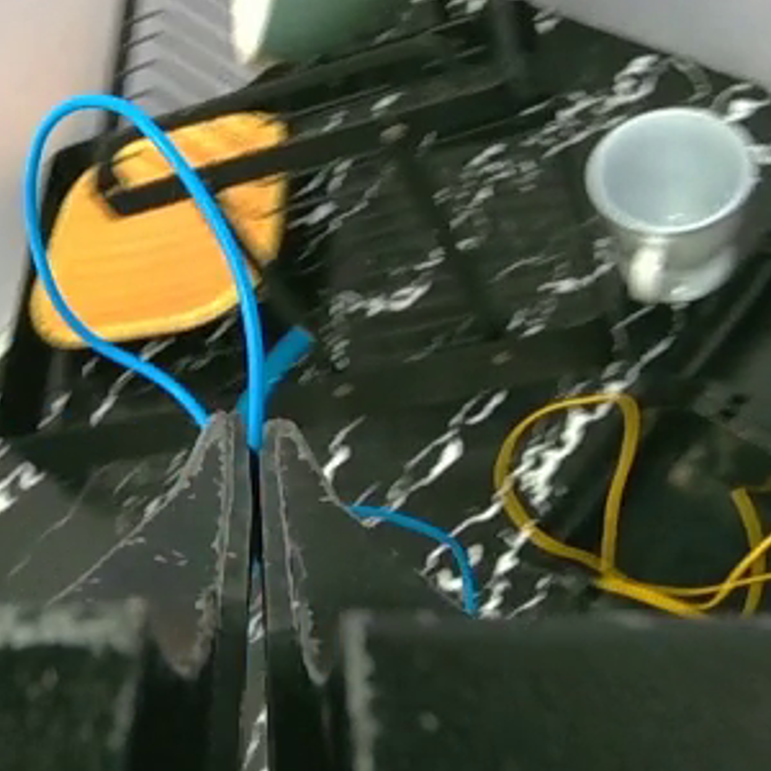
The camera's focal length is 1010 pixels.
Is it true that the white cup is anywhere but the left half of the image? yes
Is the claim 'the white cup is not on the right side of the photo' correct? no
